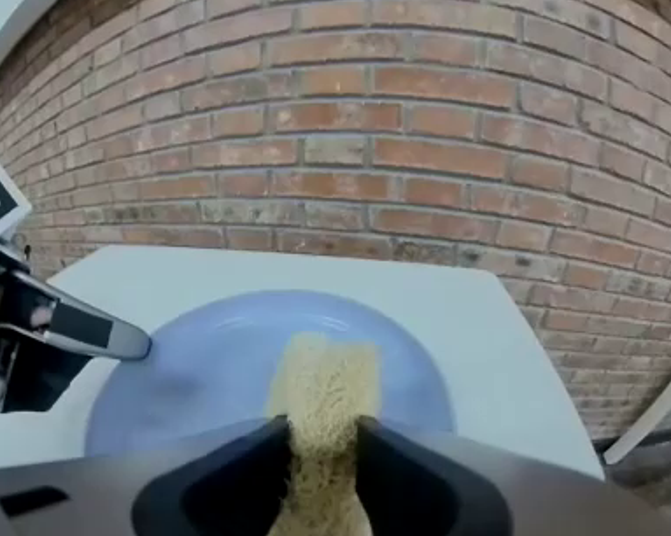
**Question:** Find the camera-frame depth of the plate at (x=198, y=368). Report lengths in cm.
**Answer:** Roughly 21.2 centimetres.

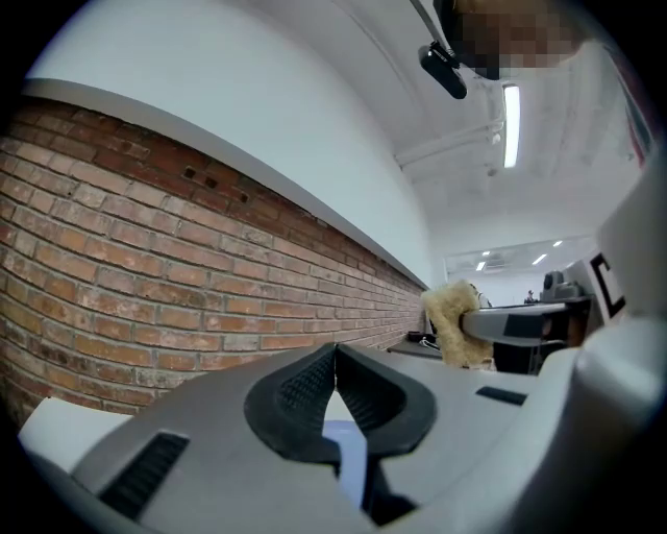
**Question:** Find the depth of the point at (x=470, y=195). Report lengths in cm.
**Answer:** Roughly 231.0 centimetres.

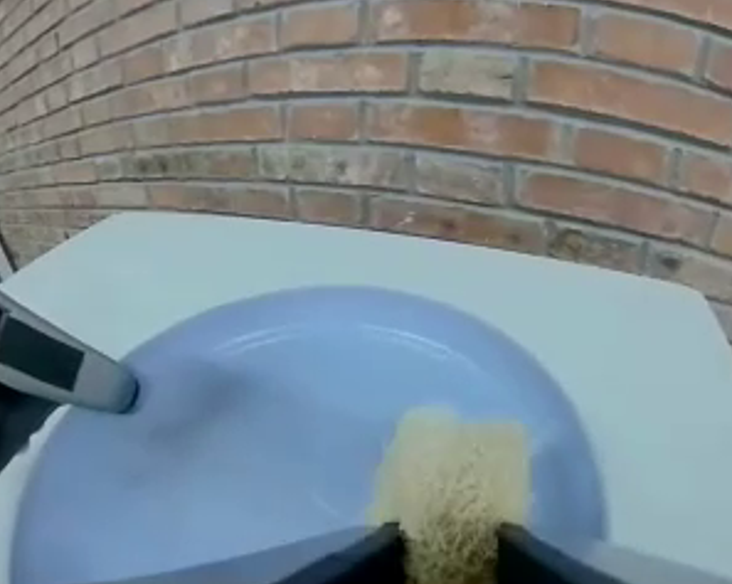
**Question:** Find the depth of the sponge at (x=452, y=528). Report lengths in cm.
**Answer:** Roughly 9.2 centimetres.

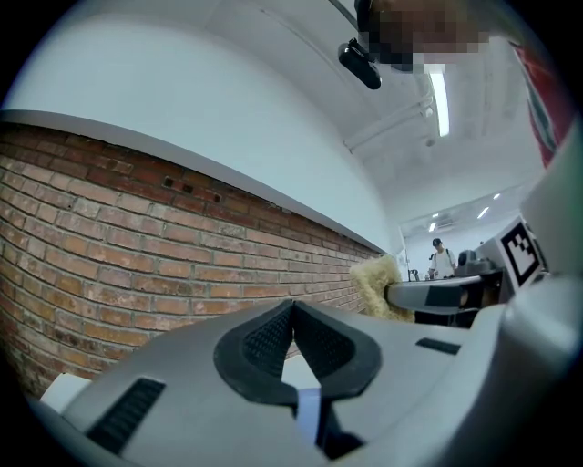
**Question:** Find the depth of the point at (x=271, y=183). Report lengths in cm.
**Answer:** Roughly 54.9 centimetres.

